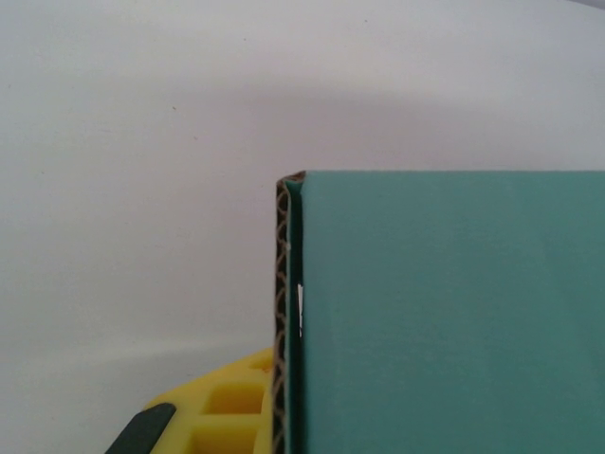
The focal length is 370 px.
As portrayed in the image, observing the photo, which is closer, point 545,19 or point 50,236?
point 50,236

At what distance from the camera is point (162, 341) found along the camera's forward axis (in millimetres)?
182

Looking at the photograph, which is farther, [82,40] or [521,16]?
[521,16]

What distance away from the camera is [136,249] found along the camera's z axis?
0.19 m

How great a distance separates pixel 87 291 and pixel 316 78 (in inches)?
8.26

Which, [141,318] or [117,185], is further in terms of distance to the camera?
[117,185]

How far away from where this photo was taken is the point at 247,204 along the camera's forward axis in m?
0.22

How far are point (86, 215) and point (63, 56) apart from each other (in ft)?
0.35

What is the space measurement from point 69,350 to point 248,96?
18.4cm

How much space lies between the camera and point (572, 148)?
34.6 centimetres

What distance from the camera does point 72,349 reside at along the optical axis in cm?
16.9

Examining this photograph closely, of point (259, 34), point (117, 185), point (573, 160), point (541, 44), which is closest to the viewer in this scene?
point (117, 185)

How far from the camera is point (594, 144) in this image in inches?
14.13

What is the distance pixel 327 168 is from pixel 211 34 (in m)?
0.13

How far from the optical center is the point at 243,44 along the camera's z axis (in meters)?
0.27

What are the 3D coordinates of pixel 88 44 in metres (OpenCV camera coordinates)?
(-0.135, -0.116, 0.231)

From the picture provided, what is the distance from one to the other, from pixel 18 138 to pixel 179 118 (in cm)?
8.6

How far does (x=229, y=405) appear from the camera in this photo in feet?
0.25

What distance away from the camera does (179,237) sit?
204mm

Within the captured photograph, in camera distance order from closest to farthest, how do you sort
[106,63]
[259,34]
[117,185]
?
[117,185] < [106,63] < [259,34]

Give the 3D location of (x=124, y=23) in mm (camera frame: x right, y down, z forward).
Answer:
(-119, -137, 246)

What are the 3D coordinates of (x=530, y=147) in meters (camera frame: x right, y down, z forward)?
(0.202, -0.071, 0.328)

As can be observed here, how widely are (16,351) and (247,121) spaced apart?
0.17 metres
